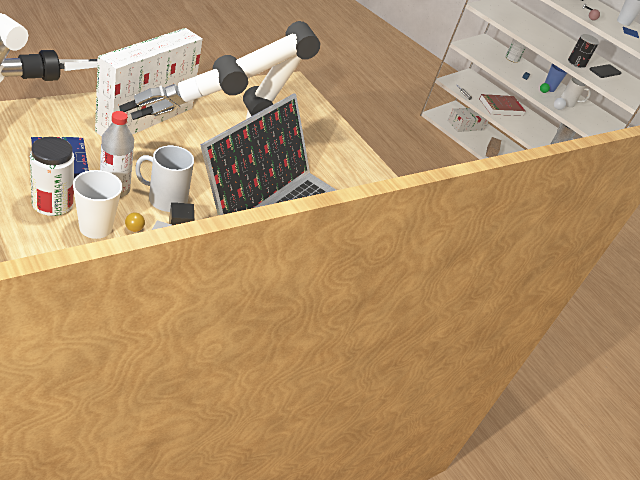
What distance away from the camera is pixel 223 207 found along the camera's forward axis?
147.2 cm

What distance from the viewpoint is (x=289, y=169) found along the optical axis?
1643 mm

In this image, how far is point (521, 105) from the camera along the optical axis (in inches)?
125.06

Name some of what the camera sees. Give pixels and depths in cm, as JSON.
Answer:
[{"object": "bottle", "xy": [118, 150], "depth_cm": 141.5}, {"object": "box", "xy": [143, 74], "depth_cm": 157.5}]

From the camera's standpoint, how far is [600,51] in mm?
3147

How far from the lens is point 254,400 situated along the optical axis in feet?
3.263

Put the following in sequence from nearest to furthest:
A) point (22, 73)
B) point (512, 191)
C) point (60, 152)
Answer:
1. point (512, 191)
2. point (60, 152)
3. point (22, 73)

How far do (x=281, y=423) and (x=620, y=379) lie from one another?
1652 mm

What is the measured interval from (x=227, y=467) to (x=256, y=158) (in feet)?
2.261

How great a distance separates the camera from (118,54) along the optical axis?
5.031ft

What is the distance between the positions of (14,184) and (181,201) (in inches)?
13.45

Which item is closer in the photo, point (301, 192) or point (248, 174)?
point (248, 174)

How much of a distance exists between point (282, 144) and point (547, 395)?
123.6cm

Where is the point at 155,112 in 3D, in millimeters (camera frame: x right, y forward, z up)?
(-367, 1564, 284)

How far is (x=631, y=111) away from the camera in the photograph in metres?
2.580

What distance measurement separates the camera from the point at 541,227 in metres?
1.114

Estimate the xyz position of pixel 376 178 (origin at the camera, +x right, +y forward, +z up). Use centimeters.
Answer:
(14.4, 178.4, 15.6)

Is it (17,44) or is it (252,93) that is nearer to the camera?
(17,44)
